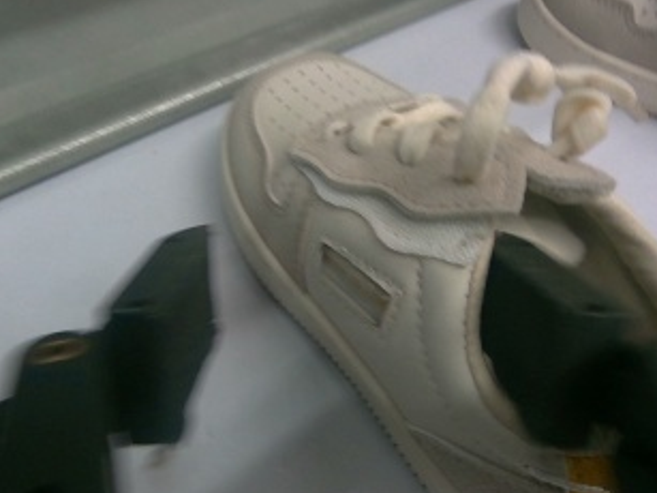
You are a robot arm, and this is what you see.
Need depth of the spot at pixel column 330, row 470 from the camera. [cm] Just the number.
12.3
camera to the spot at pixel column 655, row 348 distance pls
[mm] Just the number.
67
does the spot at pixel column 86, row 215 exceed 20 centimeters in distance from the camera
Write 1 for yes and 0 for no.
0
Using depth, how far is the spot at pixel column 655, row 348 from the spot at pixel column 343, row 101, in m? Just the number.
0.099
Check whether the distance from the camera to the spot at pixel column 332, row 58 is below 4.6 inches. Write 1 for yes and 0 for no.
0
